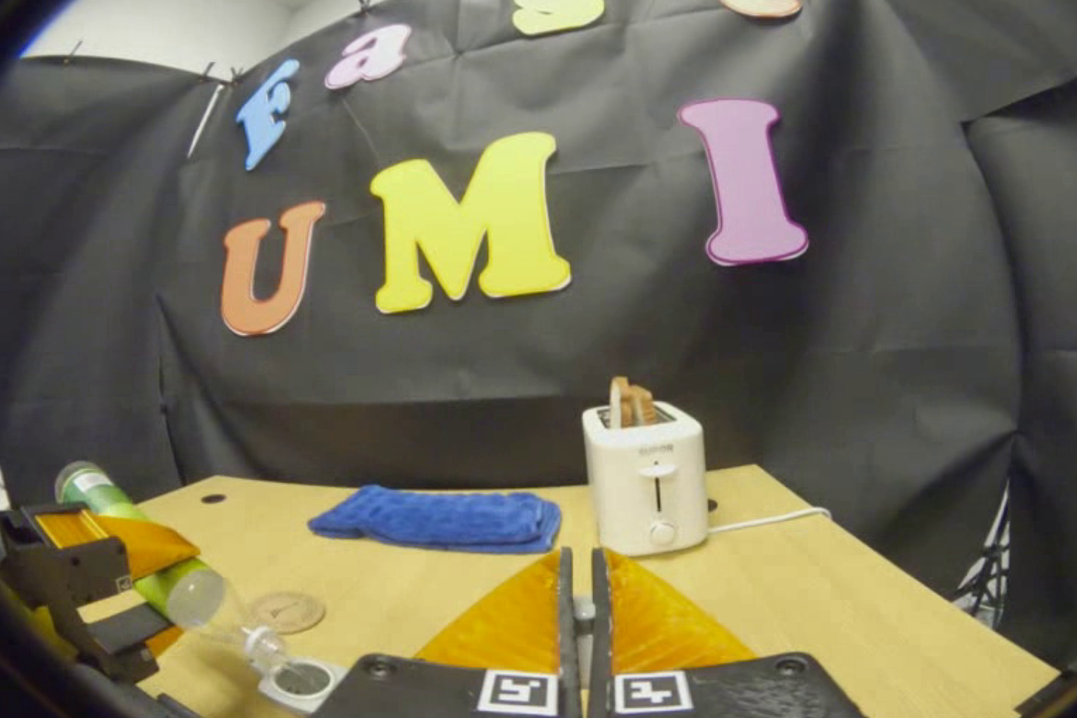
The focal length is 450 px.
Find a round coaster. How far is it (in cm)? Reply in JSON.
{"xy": [285, 610], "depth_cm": 30.7}
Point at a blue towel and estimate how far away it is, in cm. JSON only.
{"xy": [466, 521], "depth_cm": 53.4}
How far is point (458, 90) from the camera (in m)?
0.721
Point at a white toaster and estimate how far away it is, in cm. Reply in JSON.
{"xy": [648, 469], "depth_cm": 43.1}
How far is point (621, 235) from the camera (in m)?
0.650
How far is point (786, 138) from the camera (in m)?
0.571
